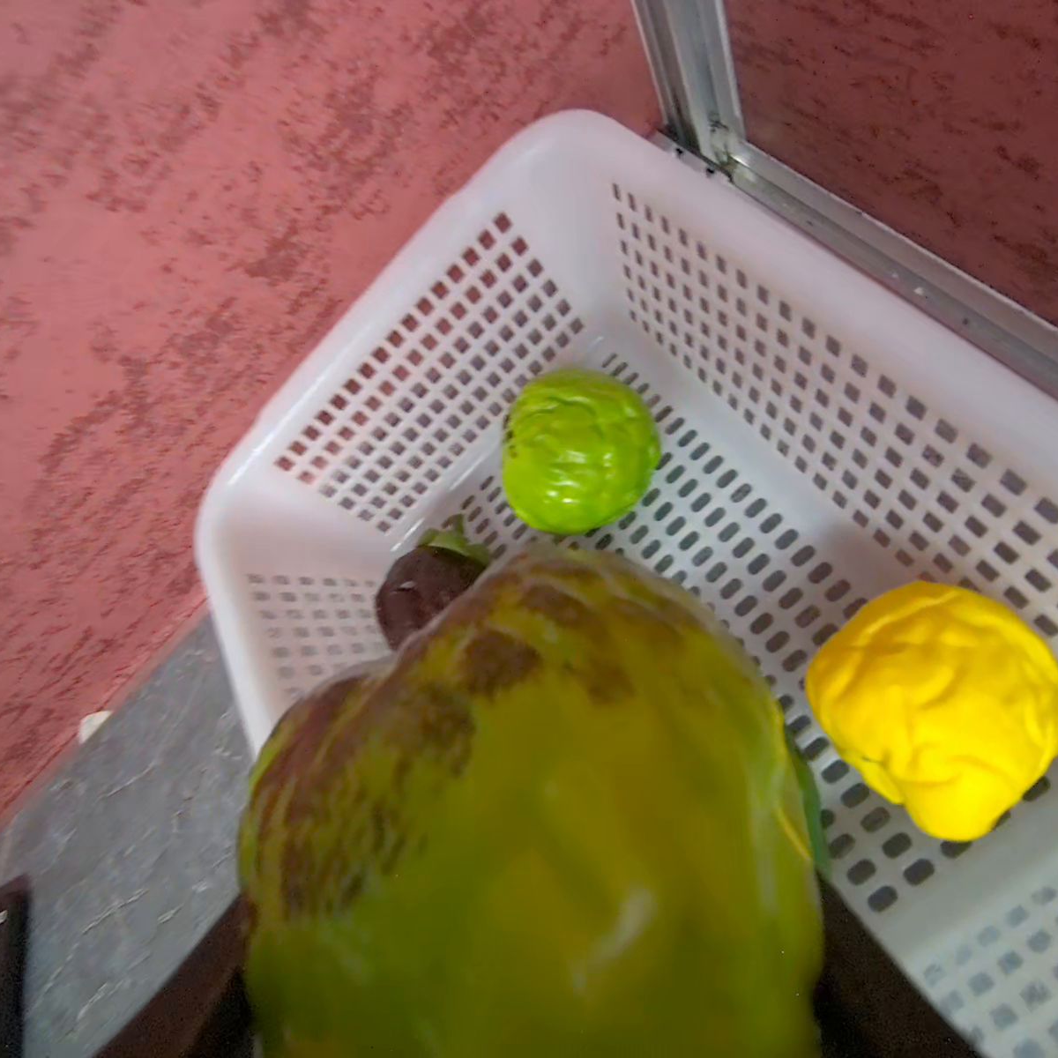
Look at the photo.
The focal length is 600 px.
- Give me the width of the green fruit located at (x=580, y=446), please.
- 69 millimetres
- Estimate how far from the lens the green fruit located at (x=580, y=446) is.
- 253 millimetres
